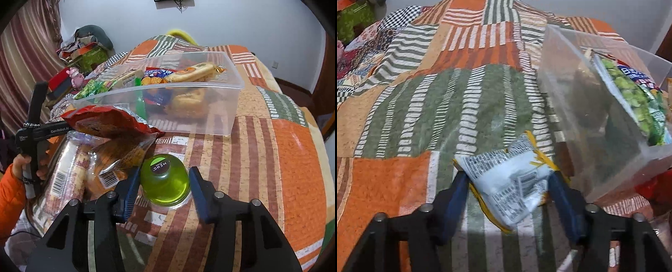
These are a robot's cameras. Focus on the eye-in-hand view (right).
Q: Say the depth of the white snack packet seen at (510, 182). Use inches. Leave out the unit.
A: 4.3
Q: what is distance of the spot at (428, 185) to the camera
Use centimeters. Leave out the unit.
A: 11.4
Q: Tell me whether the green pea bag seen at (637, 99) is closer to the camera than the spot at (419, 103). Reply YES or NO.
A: YES
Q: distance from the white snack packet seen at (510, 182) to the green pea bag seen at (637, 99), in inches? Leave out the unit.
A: 3.6
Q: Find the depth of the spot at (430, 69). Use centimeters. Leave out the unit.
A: 22.2
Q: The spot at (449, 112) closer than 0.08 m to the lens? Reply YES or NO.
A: NO
